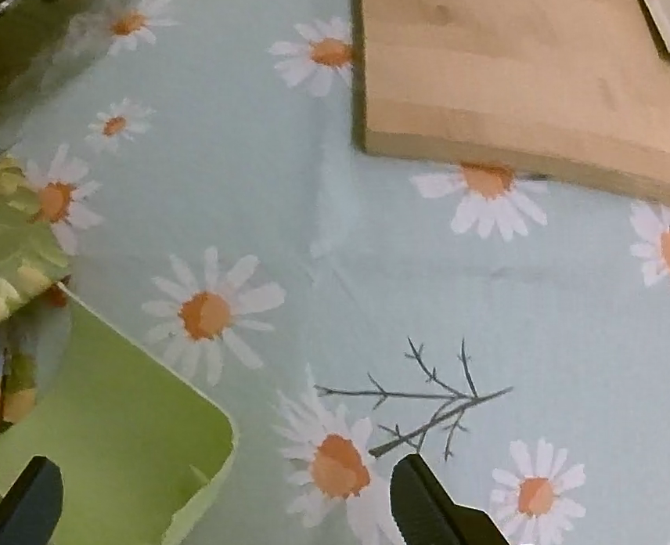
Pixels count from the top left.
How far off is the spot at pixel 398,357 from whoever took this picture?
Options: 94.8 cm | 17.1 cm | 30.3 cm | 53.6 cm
17.1 cm
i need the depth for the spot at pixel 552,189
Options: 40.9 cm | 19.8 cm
19.8 cm
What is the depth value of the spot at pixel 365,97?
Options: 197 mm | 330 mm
197 mm
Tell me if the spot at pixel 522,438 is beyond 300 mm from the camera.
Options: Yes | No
No
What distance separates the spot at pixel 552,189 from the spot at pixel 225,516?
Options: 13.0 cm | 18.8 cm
18.8 cm
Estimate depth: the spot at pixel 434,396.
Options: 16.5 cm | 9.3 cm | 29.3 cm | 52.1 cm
16.5 cm
